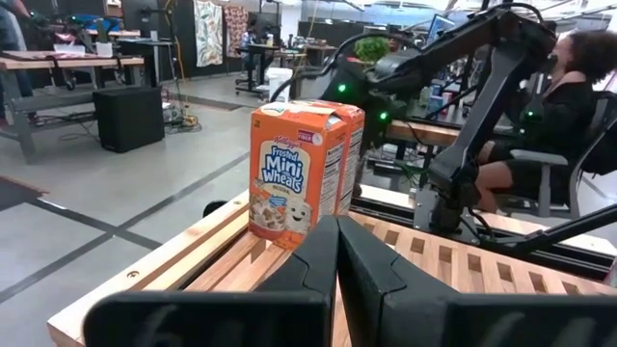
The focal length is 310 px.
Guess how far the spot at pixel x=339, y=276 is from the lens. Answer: About 0.09 m.
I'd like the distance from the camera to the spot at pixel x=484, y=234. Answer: About 0.63 m.
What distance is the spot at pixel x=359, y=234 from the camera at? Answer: About 0.09 m.
